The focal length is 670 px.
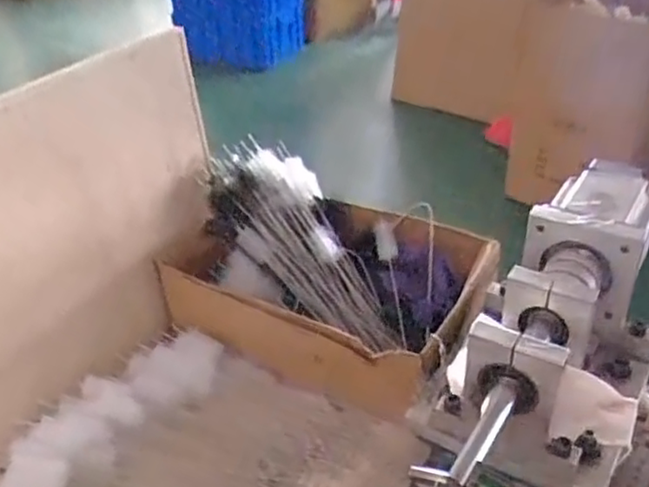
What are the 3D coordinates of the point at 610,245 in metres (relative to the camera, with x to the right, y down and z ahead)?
(0.213, 0.001, 0.492)

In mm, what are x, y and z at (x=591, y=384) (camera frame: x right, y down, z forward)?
(187, 99, 455)

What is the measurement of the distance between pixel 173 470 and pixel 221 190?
270 millimetres

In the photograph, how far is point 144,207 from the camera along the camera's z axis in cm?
64.6

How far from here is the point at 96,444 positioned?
1.745 ft

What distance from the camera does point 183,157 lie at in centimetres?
67.4

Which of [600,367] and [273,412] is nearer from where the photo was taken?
[600,367]

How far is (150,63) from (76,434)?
1.033 feet

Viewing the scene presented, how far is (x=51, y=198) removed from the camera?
0.569 meters

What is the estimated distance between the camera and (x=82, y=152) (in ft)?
1.915

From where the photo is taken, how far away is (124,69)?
58.5 centimetres

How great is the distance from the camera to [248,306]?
0.599 m

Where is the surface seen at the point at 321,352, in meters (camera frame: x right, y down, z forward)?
(-0.003, 0.092, 0.567)

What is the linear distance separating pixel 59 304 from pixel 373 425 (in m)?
0.288

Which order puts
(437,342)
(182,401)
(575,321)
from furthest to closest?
(182,401)
(437,342)
(575,321)

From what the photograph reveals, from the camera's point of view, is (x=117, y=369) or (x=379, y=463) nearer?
(x=379, y=463)

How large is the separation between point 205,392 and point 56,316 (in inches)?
5.47

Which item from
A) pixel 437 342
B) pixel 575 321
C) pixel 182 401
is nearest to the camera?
pixel 575 321

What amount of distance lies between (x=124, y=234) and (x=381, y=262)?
9.57 inches

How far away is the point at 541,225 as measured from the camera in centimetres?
51.4

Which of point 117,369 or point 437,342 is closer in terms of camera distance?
point 437,342

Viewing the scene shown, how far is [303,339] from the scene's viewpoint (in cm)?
57.4

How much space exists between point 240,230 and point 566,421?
14.08 inches
